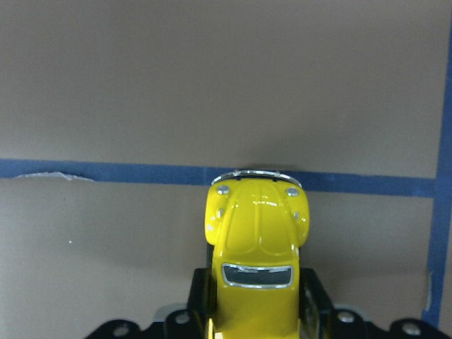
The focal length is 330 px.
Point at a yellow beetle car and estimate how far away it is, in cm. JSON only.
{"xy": [256, 226], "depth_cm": 14.0}
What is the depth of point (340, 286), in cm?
17.6
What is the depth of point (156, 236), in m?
0.175
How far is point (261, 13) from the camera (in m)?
0.164
